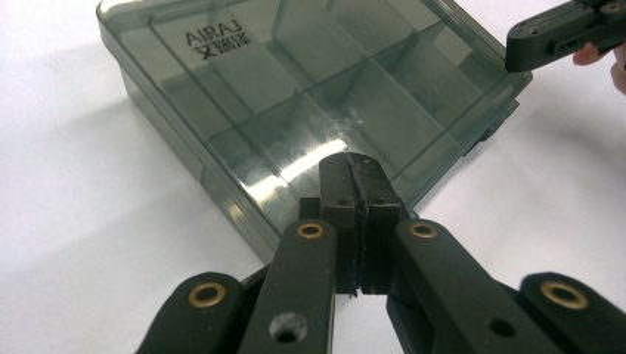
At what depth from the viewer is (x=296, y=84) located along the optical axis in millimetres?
139

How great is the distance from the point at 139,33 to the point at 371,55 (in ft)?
0.348

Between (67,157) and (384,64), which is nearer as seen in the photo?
(67,157)

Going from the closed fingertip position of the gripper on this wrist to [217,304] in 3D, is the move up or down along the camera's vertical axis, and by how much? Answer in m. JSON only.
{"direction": "down", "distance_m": 0.021}

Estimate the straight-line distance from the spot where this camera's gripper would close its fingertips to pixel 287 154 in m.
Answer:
0.024

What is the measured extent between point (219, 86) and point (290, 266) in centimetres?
8.7

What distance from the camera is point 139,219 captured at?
0.133m

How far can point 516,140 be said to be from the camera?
0.786 ft

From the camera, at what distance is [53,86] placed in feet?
0.485

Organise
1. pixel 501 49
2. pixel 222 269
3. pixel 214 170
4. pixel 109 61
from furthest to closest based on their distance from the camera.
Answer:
pixel 501 49, pixel 109 61, pixel 222 269, pixel 214 170

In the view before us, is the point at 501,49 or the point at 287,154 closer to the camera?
the point at 287,154

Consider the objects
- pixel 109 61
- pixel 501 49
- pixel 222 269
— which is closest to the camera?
pixel 222 269

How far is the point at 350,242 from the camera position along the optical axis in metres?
0.079

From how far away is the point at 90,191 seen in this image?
132mm

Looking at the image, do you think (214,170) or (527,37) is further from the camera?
(527,37)

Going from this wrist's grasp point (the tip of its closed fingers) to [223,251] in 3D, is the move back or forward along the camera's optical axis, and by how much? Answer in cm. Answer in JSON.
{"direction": "forward", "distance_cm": 2.6}

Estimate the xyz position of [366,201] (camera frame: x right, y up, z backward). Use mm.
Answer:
(14, -6, -82)

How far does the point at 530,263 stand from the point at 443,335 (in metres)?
0.176

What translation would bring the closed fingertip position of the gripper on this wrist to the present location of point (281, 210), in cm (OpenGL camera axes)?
(-2.0, -0.9, 0.7)

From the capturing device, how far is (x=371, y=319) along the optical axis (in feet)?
0.471

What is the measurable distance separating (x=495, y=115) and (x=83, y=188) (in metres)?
0.200

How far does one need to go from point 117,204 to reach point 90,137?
3.5 centimetres

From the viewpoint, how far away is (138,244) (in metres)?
0.129

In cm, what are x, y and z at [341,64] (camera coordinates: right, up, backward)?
(1.4, 5.7, -16.0)

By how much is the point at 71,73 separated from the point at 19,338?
4.57 inches

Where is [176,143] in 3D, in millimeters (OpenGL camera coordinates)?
(-60, 15, -141)

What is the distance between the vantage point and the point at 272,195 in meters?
0.109
